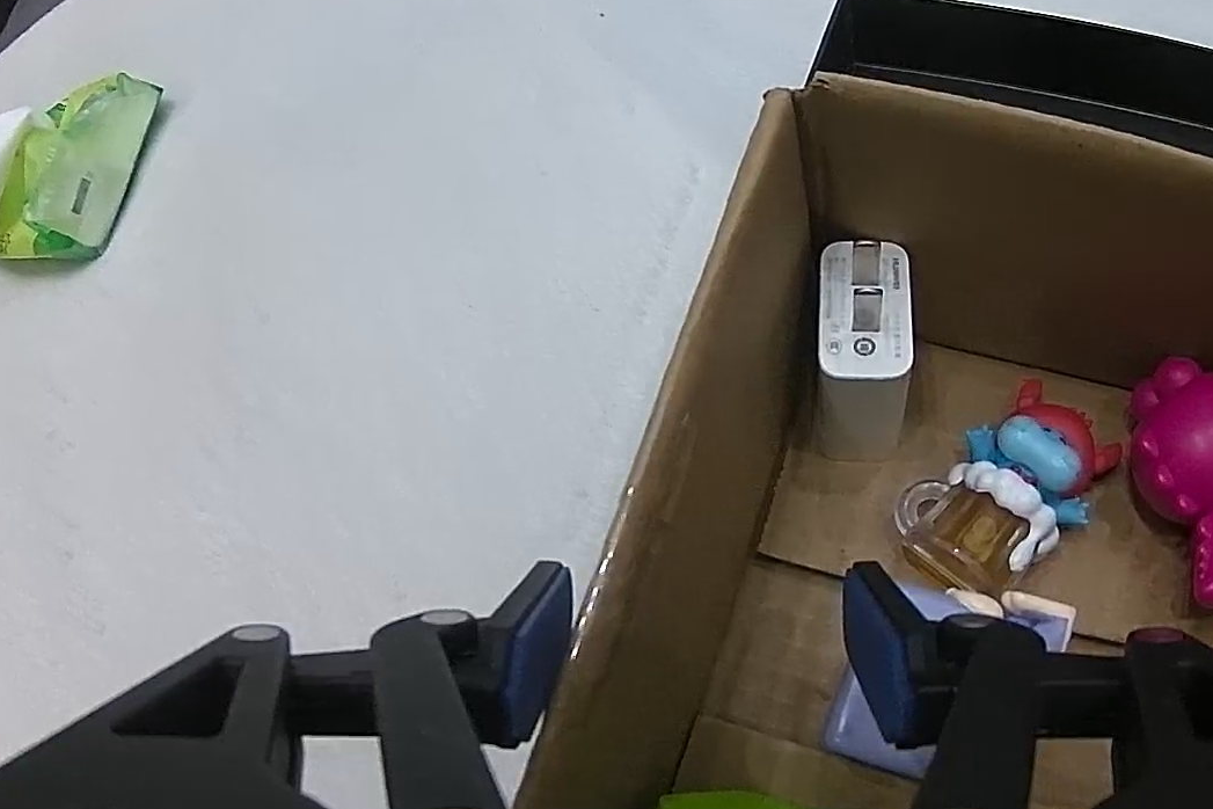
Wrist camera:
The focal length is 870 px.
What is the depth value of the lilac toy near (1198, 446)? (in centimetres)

17.3

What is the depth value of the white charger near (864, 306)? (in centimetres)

18.9

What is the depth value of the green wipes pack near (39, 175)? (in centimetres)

30.2

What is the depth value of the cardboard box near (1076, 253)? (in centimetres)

17.6

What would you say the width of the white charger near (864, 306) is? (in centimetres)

2.1

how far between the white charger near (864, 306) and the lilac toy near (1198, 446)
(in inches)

3.3

